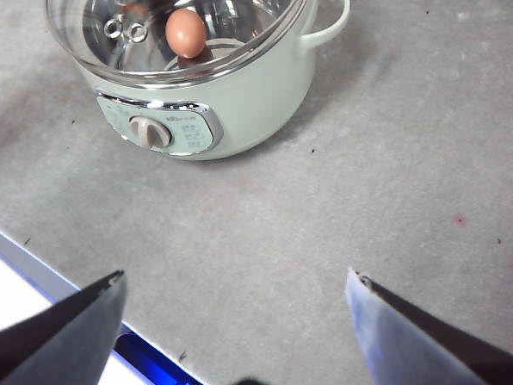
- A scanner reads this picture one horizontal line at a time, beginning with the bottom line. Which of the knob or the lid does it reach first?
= the knob
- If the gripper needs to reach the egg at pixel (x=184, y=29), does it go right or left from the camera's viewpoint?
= left
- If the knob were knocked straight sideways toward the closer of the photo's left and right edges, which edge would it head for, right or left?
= left
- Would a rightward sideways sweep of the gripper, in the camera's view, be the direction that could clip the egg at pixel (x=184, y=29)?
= no
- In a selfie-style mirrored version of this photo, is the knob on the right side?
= yes
